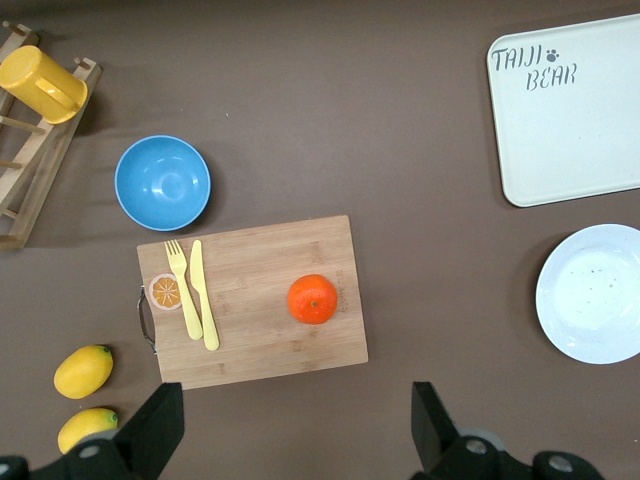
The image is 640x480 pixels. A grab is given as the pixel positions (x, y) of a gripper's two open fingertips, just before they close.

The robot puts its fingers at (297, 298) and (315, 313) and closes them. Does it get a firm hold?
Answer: No

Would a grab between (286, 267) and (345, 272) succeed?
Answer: No

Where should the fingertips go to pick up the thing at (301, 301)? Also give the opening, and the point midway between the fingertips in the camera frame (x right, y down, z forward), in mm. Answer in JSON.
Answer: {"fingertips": [[282, 298], [342, 297]], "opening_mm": 90, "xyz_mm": [-16, 81, 580]}

